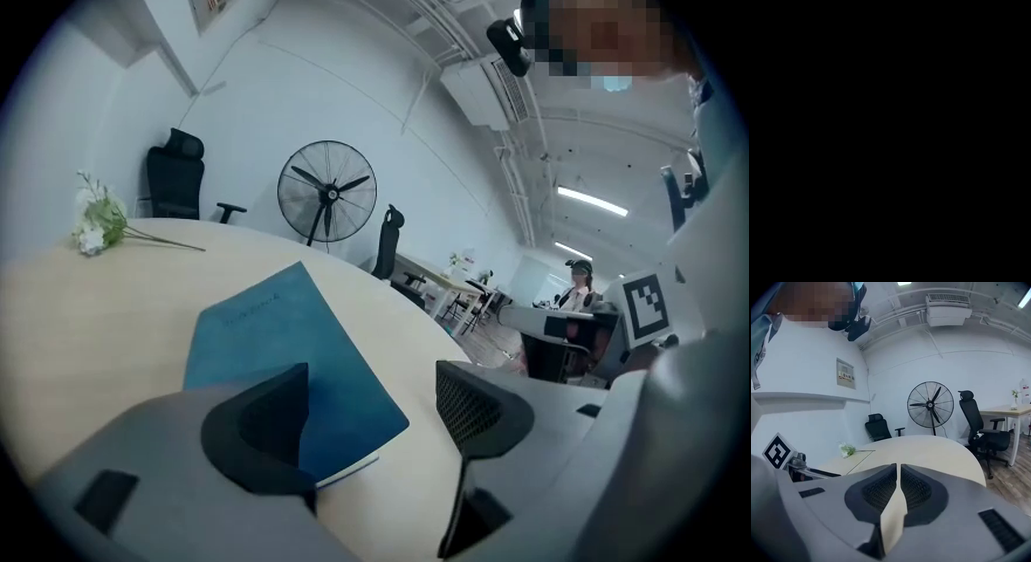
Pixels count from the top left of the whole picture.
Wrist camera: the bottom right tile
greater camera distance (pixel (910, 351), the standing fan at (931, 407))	pixel (910, 351)
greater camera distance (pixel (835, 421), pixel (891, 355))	pixel (891, 355)
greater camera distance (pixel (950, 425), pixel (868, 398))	pixel (868, 398)
